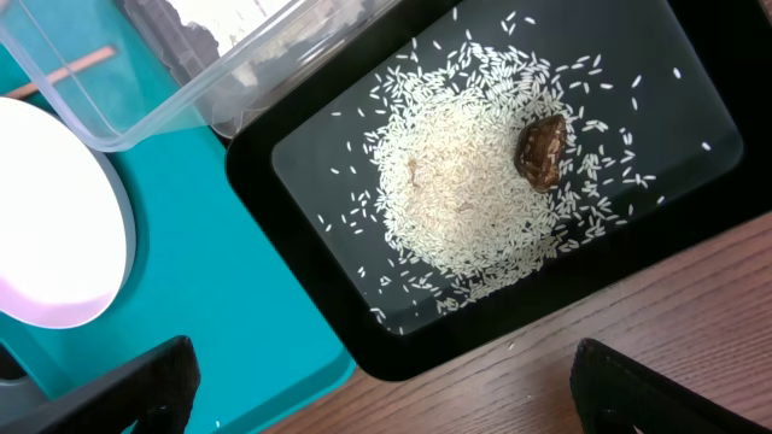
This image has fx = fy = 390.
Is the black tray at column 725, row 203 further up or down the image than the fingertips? up
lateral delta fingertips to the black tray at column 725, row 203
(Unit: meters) 0.186 metres right
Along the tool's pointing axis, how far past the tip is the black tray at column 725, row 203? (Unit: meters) about 0.125 metres
